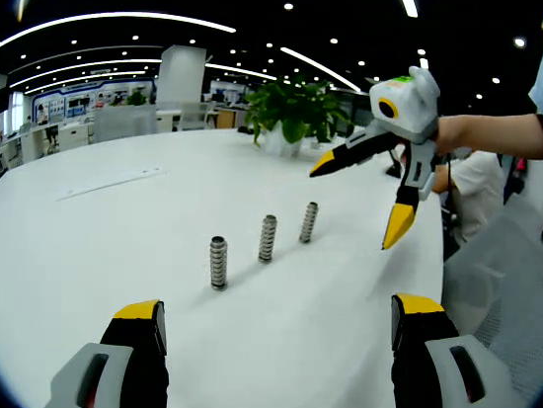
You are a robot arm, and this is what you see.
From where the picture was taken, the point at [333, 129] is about 28.7 in away.
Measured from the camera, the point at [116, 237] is 9.0 in away.
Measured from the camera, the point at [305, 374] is 4.9 in away.
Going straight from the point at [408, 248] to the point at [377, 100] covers 9.9 in.
